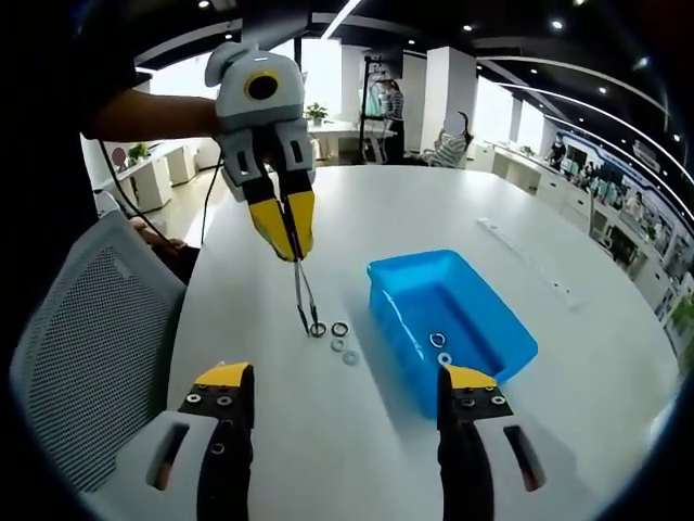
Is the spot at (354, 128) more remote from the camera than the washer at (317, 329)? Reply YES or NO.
YES.
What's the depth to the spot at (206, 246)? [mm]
That's 348 millimeters.
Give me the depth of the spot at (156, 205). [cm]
Roughly 232.8 centimeters from the viewpoint.
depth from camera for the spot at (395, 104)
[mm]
Depth: 1870 millimeters.
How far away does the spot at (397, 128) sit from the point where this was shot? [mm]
2127 millimeters or so.
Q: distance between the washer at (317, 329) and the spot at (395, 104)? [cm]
roughly 240.8 centimeters
